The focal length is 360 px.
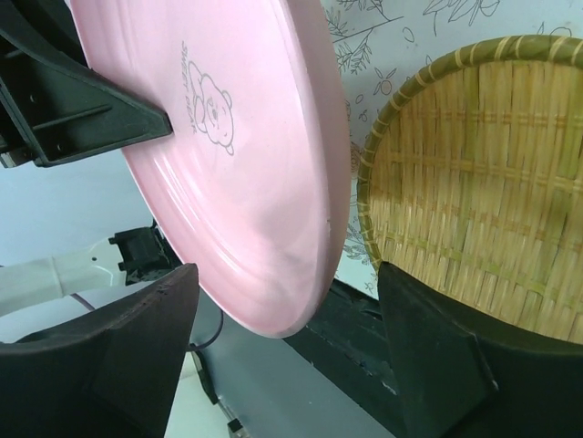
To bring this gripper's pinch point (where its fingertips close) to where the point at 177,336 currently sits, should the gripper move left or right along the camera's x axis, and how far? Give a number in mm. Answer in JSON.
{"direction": "left", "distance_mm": 37}

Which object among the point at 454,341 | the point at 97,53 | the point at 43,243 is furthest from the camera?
the point at 43,243

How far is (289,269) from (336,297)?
0.22m

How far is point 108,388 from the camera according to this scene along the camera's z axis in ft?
0.25

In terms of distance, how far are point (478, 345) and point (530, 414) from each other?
14 mm

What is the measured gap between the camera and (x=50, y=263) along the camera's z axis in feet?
1.60

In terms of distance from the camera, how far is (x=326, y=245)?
0.10 m

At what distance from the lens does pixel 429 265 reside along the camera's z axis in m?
0.23

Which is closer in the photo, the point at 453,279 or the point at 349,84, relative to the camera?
the point at 453,279

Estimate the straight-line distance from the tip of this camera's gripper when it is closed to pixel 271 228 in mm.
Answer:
21

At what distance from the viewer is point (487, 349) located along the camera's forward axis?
0.216 feet

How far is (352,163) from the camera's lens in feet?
0.94

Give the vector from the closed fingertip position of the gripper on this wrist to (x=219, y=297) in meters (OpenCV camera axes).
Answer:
(-0.038, 0.021, 0.045)

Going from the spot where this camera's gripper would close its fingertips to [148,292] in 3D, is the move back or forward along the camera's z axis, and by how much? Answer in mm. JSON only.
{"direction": "back", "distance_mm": 44}

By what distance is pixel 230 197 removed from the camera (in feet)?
0.60

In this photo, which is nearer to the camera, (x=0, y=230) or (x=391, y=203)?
(x=391, y=203)

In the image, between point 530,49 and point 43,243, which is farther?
point 43,243

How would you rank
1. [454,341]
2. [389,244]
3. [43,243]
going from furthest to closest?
1. [43,243]
2. [389,244]
3. [454,341]

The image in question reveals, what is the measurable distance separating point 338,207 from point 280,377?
19.57 inches

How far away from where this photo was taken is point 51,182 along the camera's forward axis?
0.75m

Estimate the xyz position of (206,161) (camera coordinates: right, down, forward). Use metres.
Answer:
(-0.045, -0.032, 0.190)

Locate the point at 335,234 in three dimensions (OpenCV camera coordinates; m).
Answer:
(0.012, 0.003, 0.098)

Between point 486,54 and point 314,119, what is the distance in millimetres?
123

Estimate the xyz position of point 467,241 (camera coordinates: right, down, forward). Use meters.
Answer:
(0.102, 0.011, 0.207)

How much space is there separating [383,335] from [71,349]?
28.7cm

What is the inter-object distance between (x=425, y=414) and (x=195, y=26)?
0.16 metres

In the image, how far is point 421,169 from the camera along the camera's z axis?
21.5 cm
